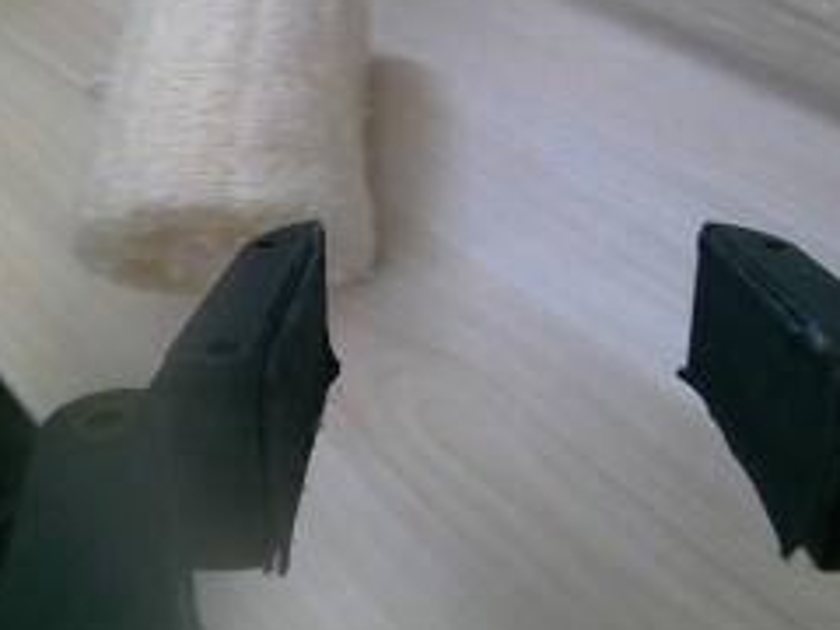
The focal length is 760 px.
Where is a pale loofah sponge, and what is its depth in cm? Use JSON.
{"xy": [229, 152], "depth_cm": 15.0}
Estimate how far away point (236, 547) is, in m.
0.073
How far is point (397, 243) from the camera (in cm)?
19.6
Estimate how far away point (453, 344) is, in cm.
18.1
